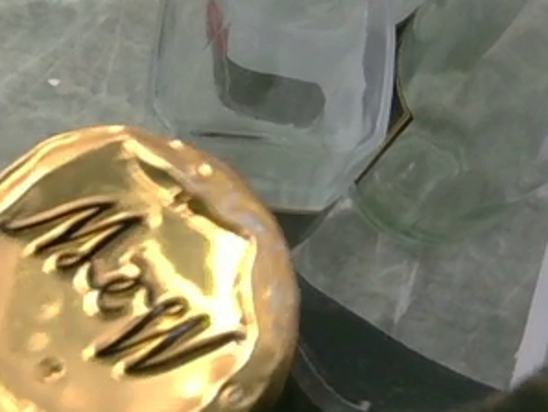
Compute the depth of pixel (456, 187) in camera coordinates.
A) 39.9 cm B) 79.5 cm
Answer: A)
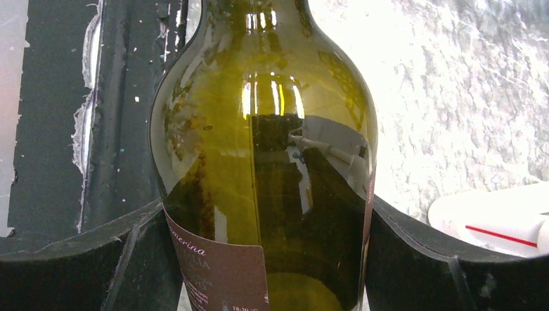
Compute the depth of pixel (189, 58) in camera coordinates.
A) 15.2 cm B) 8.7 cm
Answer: B)
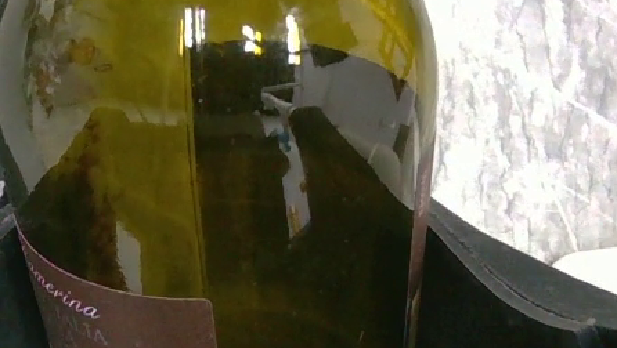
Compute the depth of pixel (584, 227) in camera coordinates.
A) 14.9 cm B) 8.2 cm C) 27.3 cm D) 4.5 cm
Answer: C)
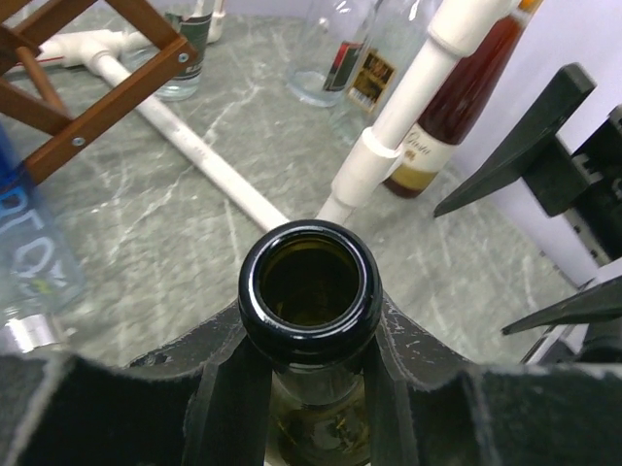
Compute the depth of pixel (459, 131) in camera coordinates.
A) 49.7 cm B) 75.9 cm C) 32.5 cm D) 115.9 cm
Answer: A)
